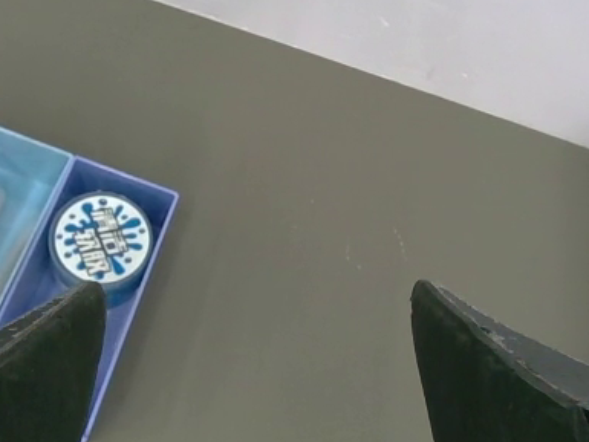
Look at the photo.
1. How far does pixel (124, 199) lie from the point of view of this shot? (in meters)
0.389
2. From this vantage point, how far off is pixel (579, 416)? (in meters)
0.073
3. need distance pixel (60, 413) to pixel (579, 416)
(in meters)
0.091
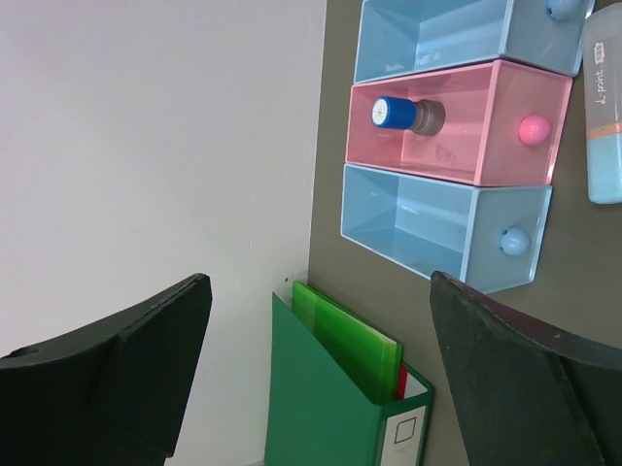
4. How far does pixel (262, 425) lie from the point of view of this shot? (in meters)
0.649
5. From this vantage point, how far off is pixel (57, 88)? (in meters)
0.423
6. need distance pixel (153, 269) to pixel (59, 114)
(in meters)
0.215
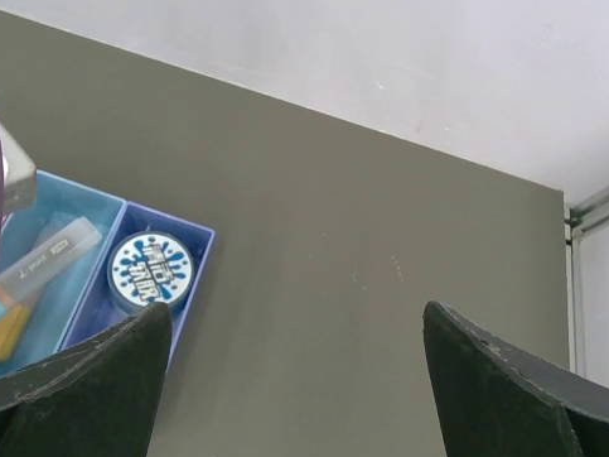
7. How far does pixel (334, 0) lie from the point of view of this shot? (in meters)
0.438
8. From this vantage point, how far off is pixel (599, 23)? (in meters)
0.407
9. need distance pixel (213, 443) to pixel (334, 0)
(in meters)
0.393
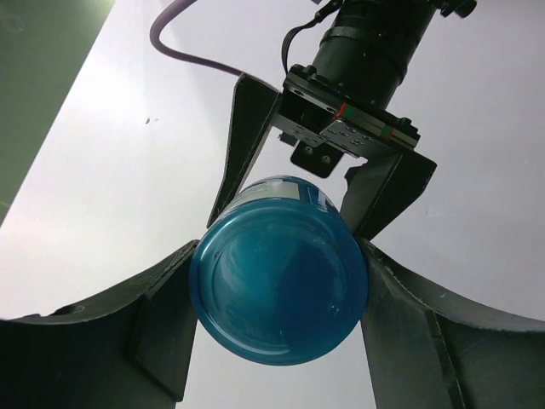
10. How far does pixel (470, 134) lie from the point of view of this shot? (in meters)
0.485
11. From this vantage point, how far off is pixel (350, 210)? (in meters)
0.199
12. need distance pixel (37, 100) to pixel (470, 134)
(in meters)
1.932
